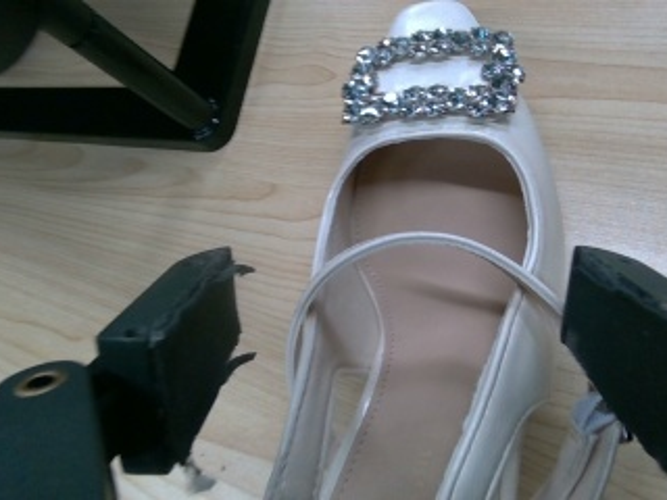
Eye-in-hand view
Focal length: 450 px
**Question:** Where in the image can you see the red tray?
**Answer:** Can't see any red tray

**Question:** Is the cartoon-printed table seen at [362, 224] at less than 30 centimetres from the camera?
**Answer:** Can't see any cartoon-printed table

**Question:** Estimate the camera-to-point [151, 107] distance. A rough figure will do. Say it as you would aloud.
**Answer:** Twenty-four centimetres

